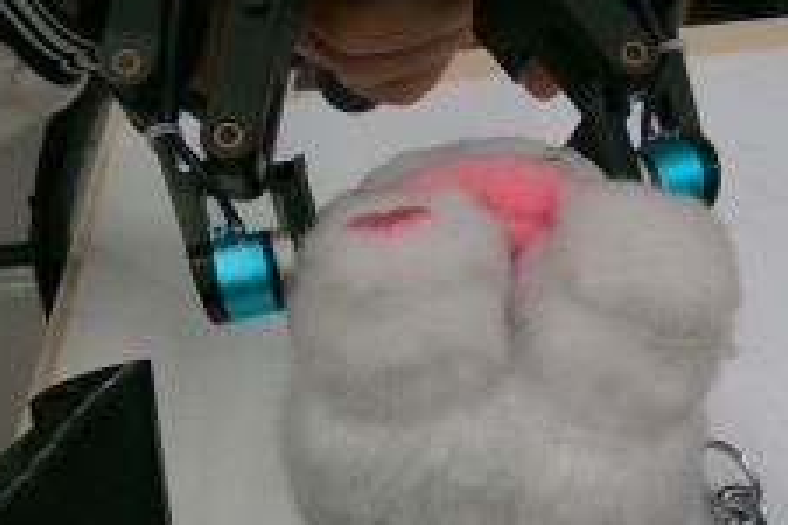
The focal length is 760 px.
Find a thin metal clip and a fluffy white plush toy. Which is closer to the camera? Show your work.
Thin metal clip: pixel (740, 505), depth ≈ 27.8 cm
Fluffy white plush toy: pixel (516, 295), depth ≈ 6.6 cm
Depths: 6.6 < 27.8
Closer: fluffy white plush toy
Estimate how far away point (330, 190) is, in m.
0.45
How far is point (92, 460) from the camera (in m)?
0.09
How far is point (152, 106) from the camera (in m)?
0.12
